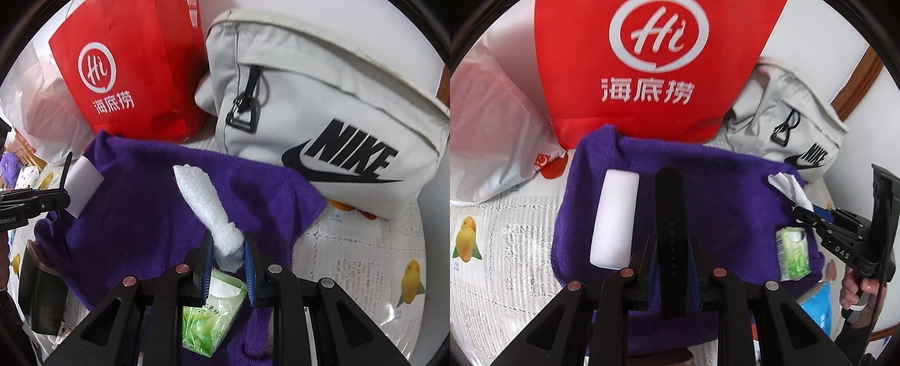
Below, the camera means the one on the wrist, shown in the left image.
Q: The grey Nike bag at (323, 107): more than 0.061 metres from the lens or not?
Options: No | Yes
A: Yes
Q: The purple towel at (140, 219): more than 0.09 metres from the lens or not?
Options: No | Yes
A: Yes
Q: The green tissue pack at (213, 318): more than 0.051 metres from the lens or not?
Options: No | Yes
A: Yes
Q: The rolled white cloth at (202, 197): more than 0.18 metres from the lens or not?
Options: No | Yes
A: No
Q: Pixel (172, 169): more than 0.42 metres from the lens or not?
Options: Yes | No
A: No
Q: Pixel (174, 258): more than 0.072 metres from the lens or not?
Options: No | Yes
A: Yes
